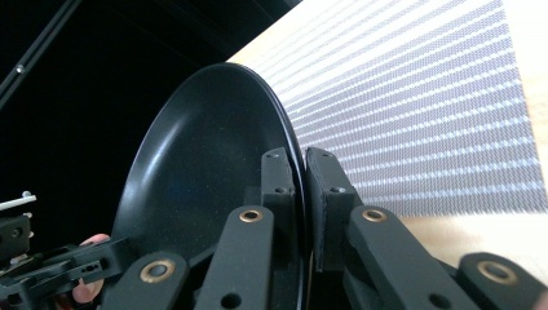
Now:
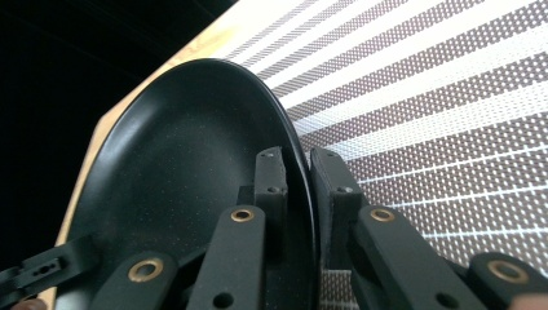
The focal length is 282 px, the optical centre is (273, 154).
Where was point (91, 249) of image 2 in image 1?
moved
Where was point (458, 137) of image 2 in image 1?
[405, 44]
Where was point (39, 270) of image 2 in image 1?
moved
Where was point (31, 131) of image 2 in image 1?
[131, 105]
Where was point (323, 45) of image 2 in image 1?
[354, 15]
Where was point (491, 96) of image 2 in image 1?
[422, 25]
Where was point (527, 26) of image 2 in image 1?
out of view
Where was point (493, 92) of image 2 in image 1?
[422, 23]
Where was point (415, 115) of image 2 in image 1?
[391, 39]
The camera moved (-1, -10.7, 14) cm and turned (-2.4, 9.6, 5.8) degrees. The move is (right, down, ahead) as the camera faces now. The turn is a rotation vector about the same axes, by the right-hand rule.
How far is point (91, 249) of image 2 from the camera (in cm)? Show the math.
In image 1: it moved, so can't triangulate
Depth ≈ 19.2 cm
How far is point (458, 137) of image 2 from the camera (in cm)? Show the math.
In image 1: (405, 44)
Lens distortion: small
With the camera's turn undone = (405, 44) rotated by (2.4, -9.6, -5.8) degrees = (341, 27)
Disparity in x = 341 − 458 = -117 px
Pixels from centre = 341 − 273 = 68 px
Depth = (focal length × move right − pixels from centre × move ahead) ÷ disparity = (282 × (-1) − 68 × 14) ÷ (-117) = (-282 − 952) ÷ (-117) = -1234 ÷ (-117) = 10.5 cm
